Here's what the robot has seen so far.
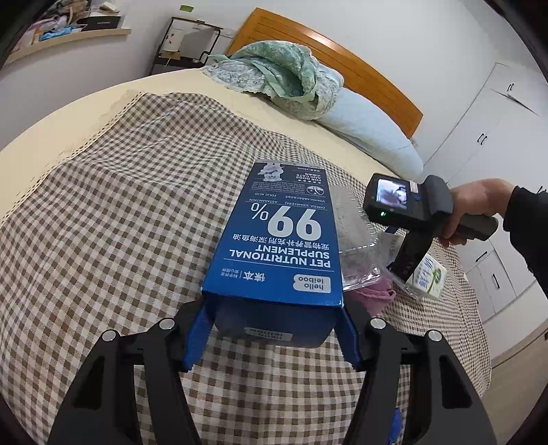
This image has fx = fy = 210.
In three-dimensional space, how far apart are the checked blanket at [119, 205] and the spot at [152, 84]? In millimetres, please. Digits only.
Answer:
496
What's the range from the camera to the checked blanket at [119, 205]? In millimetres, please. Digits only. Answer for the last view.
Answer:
166
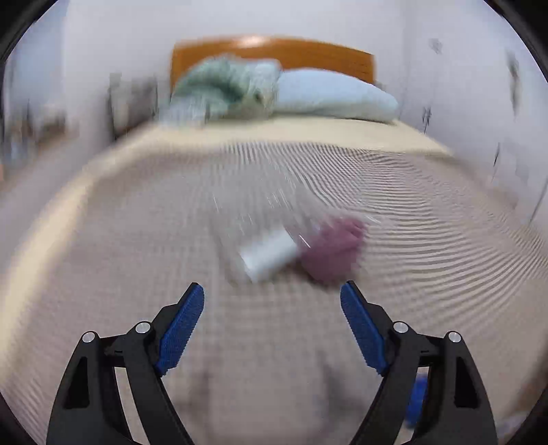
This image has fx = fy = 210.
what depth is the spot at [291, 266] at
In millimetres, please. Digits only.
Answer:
200
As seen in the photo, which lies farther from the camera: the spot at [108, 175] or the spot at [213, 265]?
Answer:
spot at [108, 175]
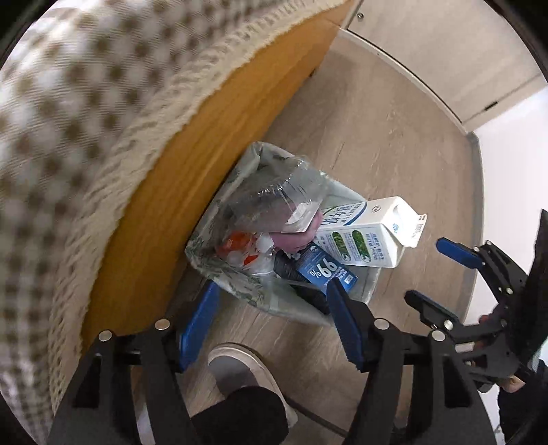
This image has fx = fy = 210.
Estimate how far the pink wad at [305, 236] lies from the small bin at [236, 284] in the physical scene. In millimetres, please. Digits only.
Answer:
118
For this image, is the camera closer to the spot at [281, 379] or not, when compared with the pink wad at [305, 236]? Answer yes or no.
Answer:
no
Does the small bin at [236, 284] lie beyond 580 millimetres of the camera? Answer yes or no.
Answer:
no
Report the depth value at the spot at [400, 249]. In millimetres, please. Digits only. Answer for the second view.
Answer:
229
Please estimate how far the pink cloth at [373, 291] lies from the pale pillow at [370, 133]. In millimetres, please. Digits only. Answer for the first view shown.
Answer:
1006
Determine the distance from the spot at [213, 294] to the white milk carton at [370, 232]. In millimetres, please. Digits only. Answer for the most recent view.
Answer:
199
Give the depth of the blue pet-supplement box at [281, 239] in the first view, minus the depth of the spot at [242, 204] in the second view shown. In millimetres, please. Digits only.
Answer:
-177
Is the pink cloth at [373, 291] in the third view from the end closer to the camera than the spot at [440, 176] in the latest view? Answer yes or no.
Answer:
yes
